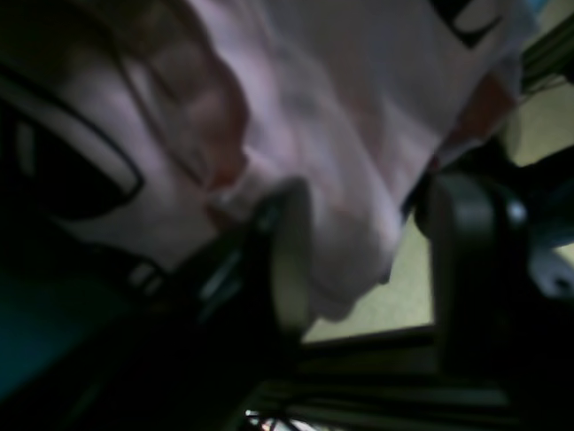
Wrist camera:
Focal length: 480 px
**Question:** What's the camera depth reading for pixel x=321, y=65? No need to be exact.
**Answer:** 8 in

**Question:** Distance between pixel x=32, y=152 and the shirt at x=307, y=60 please
No need to be exact.
**Answer:** 4 in

**Question:** Given 3 in, is the shirt at x=307, y=60 nearer the camera than that?
**Answer:** No

